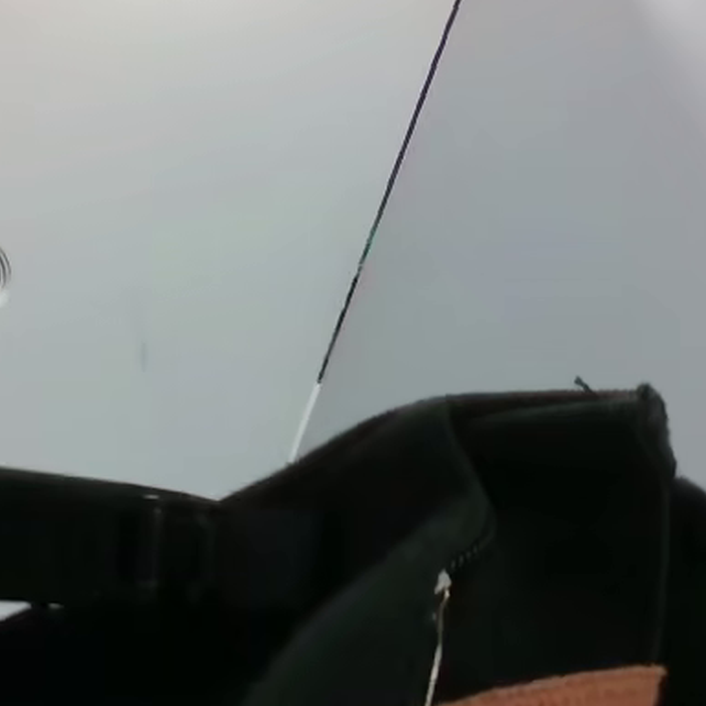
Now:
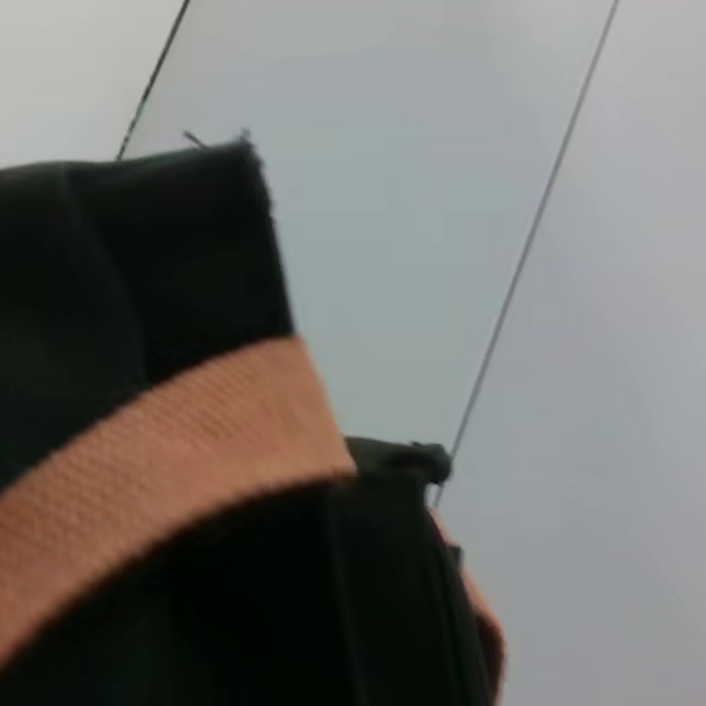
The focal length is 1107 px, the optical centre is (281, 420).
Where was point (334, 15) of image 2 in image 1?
[548, 169]
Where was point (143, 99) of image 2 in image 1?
[366, 268]
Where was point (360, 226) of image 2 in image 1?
[596, 373]
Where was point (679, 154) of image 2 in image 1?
out of view
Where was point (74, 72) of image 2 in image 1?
[301, 253]
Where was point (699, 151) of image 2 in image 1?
out of view
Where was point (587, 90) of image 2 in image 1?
out of view
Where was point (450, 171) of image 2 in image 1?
[687, 310]
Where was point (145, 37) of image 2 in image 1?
[364, 211]
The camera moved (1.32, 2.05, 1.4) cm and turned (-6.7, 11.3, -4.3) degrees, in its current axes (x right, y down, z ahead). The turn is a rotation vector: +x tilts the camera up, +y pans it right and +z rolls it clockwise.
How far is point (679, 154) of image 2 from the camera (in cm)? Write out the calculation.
Match in image 1: out of view, so can't triangulate
Estimated depth ≈ 63.6 cm
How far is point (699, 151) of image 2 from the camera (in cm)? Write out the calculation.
Match in image 1: out of view, so can't triangulate
Estimated depth ≈ 63.1 cm
